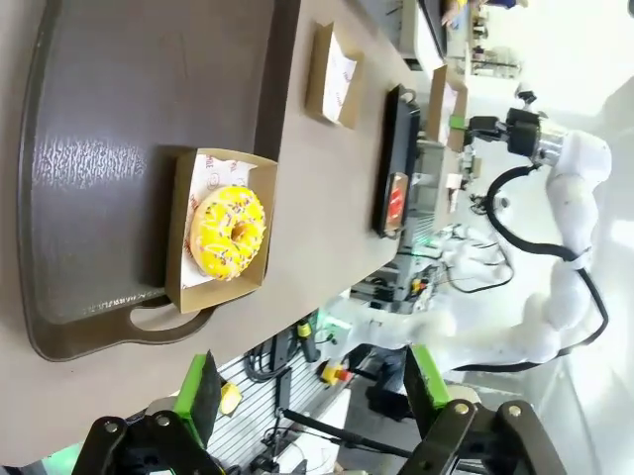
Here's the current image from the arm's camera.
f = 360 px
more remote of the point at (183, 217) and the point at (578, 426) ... the point at (578, 426)
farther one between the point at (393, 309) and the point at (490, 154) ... the point at (490, 154)
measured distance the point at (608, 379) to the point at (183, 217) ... 3.59 metres
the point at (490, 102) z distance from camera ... 3.82 metres
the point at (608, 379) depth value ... 2.26 metres
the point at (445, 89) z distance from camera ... 0.55 metres
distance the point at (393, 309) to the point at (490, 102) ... 2.91 metres
